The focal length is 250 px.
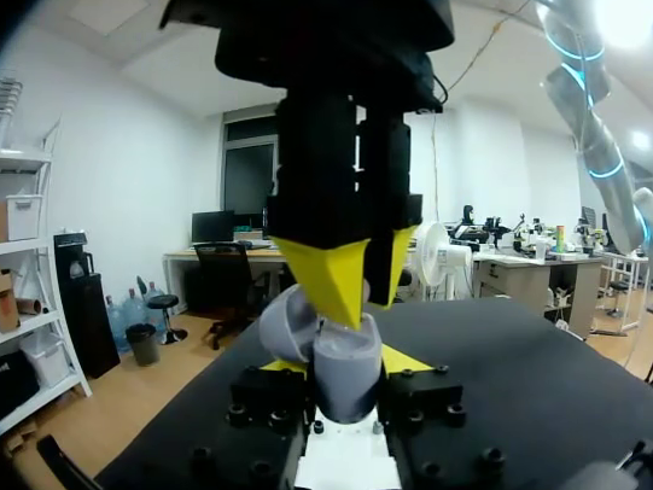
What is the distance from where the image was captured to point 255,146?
3096 mm

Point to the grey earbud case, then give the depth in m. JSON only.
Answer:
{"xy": [348, 379], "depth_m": 0.078}

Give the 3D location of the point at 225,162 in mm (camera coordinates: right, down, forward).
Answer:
(-1407, -1134, 3177)

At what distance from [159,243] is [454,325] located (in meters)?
2.718

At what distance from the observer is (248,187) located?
315.5cm

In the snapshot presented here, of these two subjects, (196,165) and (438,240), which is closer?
(438,240)

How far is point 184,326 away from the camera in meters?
2.211

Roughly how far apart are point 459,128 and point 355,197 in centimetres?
315.6

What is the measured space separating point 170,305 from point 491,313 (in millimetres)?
2204

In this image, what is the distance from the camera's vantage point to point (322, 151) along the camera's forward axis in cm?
6.7

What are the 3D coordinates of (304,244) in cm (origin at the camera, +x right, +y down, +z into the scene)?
(-0.6, 0.0, 7.2)

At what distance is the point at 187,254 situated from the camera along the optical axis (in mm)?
2299

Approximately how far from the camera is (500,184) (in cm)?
230.8

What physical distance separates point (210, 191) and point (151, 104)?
4.815 ft

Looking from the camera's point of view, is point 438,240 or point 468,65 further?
point 468,65

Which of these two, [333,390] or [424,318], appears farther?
[424,318]

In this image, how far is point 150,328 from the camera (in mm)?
1539

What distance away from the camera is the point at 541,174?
7.242 ft
